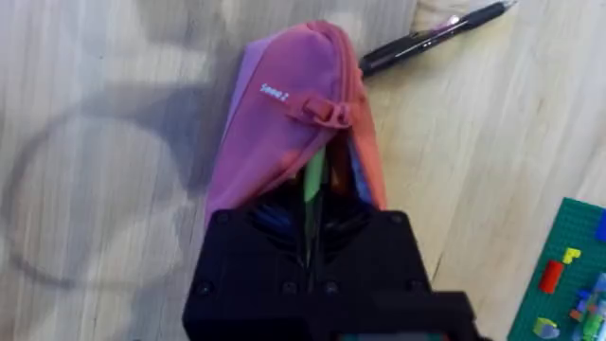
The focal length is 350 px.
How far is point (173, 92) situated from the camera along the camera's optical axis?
23.0 centimetres

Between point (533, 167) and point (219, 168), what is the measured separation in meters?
0.29

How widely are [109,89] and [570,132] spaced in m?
0.39

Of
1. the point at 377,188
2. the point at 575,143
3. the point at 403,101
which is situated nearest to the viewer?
the point at 377,188

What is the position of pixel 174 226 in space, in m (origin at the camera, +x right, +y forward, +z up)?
(-0.095, 0.249, -0.044)

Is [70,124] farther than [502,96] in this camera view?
No

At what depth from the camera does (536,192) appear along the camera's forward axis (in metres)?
0.33

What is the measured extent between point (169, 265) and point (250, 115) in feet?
0.44

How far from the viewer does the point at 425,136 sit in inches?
11.33

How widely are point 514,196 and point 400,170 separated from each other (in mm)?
128

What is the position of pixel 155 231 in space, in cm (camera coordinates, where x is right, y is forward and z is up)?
(-10.8, 24.6, -4.7)

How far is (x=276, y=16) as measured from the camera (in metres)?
0.24

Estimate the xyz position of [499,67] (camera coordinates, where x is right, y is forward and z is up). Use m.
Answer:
(0.163, 0.293, 0.083)

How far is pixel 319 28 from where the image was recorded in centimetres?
20.0

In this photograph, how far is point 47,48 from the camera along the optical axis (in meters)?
0.21

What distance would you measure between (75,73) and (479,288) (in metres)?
0.38

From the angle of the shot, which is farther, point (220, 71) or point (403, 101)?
point (403, 101)

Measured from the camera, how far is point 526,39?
0.29 metres

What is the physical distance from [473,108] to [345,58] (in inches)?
6.35

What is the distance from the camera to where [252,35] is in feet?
0.77

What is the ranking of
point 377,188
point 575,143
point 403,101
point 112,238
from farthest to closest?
point 575,143 > point 403,101 > point 112,238 > point 377,188

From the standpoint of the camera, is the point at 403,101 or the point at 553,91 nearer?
the point at 403,101

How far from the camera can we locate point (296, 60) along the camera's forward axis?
0.657 ft
